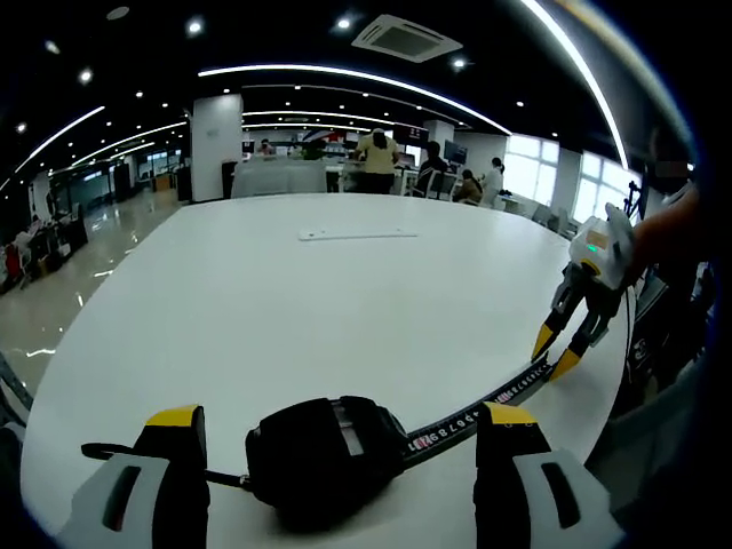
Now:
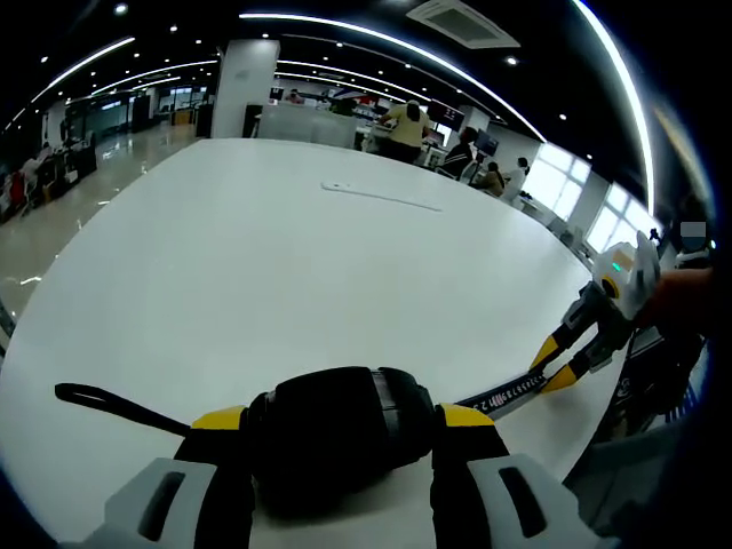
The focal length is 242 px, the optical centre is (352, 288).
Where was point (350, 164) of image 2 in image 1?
[327, 208]
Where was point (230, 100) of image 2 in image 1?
[205, 160]
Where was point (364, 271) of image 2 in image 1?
[349, 312]
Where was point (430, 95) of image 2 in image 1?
[393, 118]
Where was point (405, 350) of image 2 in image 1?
[398, 378]
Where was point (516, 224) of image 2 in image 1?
[498, 226]
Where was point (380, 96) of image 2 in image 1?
[346, 130]
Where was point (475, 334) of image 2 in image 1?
[467, 347]
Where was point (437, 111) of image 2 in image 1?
[402, 133]
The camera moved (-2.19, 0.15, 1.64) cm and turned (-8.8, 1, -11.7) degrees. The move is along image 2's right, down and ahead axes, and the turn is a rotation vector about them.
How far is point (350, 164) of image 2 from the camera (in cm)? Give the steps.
Match in image 1: (327, 208)
Lens distortion: too large to triangulate
Depth ≈ 60.9 cm
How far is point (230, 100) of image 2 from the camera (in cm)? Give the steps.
Match in image 1: (205, 160)
Lens distortion: too large to triangulate
Depth ≈ 319.1 cm
